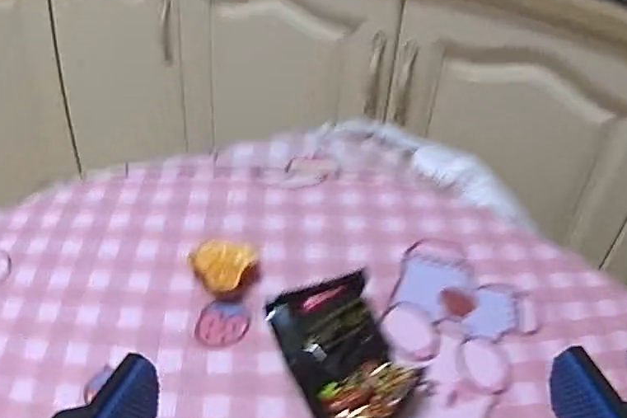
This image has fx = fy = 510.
<question>If a push sent the black snack wrapper seen at column 344, row 366 sliding toward the small orange wrapper seen at column 225, row 263, which direction would it head from the camera's viewpoint, right or left?
a) left
b) right</question>
<answer>a</answer>
<question>Starting your eye at the black snack wrapper seen at column 344, row 366 in the image and moving it to the small orange wrapper seen at column 225, row 263, does your gaze move right or left?
a) left
b) right</question>
<answer>a</answer>
<question>Does a band rising from the image's bottom edge touch the small orange wrapper seen at column 225, row 263 before it touches the black snack wrapper seen at column 344, row 366?
a) yes
b) no</question>
<answer>b</answer>
